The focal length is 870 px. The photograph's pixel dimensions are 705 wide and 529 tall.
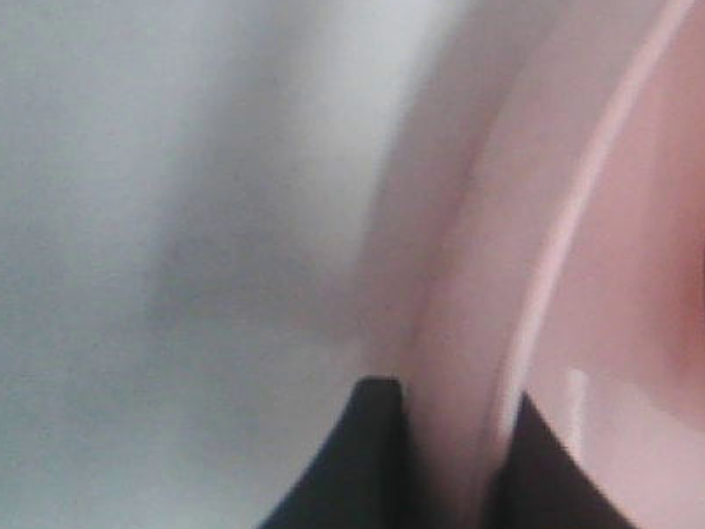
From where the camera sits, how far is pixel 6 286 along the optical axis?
0.370 ft

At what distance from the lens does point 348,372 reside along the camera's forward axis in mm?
140

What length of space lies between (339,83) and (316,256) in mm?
26

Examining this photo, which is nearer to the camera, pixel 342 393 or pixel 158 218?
pixel 158 218

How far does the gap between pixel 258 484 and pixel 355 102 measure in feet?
0.195

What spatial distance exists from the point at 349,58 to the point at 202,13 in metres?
0.023

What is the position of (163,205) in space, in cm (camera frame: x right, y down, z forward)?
(-2.5, -0.8, 12.0)

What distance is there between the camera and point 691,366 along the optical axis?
157 mm

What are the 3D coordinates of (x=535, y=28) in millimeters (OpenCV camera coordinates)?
(31, -41, 146)

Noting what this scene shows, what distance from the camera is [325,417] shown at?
14.0cm

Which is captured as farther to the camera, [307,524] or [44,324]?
[44,324]

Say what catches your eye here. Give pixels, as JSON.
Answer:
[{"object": "pink plate", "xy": [623, 349]}]

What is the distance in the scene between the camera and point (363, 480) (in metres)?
0.089

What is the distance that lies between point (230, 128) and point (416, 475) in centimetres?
5.4

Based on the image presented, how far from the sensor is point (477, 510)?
0.095m

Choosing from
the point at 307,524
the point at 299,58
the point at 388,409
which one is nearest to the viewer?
the point at 307,524

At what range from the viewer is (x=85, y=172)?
0.376 ft

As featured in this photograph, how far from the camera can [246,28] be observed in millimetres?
121
